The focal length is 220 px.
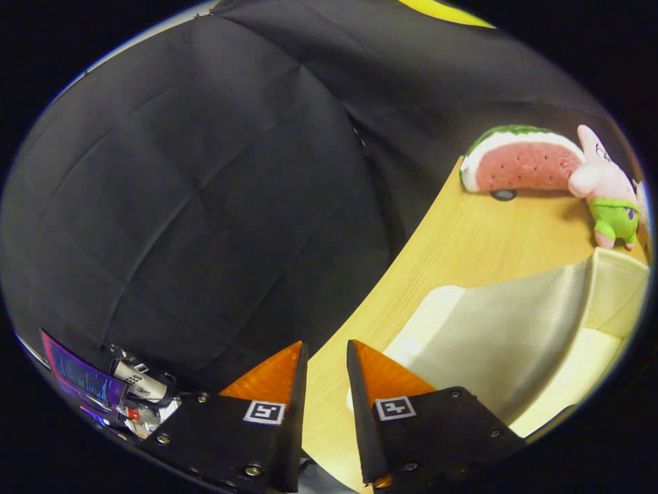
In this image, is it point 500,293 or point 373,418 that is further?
point 500,293

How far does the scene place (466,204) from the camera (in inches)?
15.45

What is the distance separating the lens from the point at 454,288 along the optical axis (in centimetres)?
30.1

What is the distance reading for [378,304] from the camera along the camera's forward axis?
0.366 meters

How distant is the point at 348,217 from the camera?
0.763m

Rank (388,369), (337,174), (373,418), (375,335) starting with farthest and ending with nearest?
1. (337,174)
2. (375,335)
3. (388,369)
4. (373,418)

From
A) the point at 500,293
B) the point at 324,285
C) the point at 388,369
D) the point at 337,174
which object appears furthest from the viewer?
the point at 324,285

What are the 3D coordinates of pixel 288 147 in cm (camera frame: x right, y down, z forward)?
(-11.7, -33.5, 59.0)

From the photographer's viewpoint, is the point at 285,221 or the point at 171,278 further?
the point at 285,221

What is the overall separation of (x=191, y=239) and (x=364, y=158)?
626 millimetres

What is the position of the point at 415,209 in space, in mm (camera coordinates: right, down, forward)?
(340, -171, 830)

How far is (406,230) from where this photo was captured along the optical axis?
931mm

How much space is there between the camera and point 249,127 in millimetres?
516

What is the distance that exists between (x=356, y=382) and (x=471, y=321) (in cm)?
24.7

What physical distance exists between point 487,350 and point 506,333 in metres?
0.036

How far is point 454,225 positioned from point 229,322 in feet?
2.172

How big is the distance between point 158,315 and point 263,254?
38.6 cm

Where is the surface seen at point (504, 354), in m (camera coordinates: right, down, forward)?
(0.217, 0.147, 0.181)

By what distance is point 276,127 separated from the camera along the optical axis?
55.4cm

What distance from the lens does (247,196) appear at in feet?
1.868

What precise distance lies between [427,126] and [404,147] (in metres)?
0.137

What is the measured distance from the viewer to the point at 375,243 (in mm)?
862
